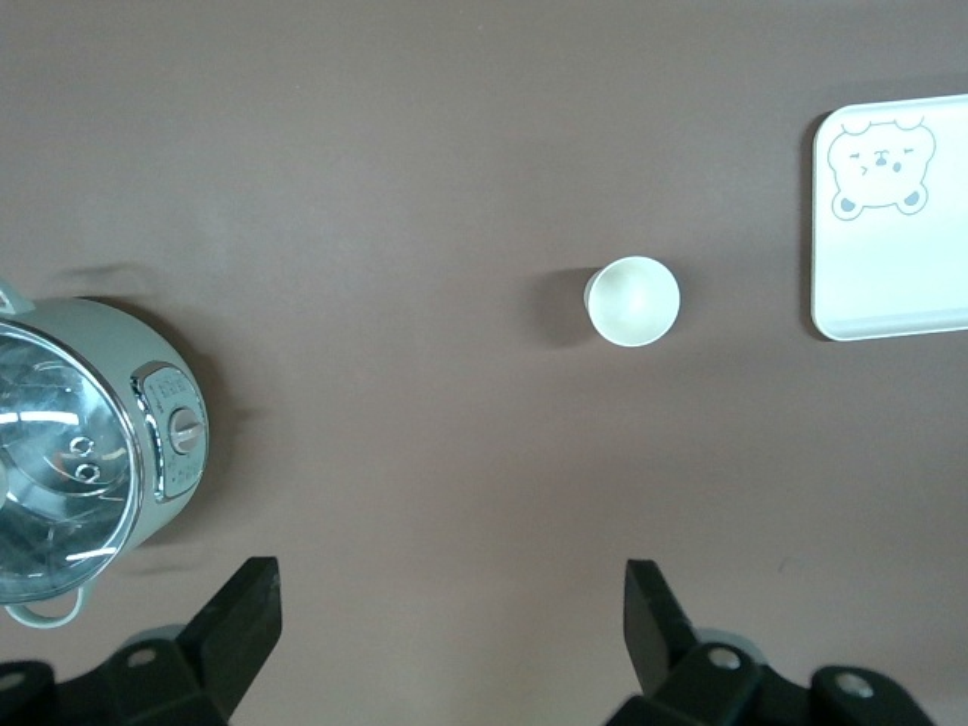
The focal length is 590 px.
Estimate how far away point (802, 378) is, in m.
0.596
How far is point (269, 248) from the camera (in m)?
0.565
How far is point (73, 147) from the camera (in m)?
0.545
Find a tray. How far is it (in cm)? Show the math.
Location: (888, 159)
Edge pixels: (890, 103), (890, 336)
Size in pixels = 336 - 103 = 233 px
Actual size ≈ 22.1 cm
Distance = focal length · actual size / size in pixels = 590 · 22.1 / 233 = 56.0 cm
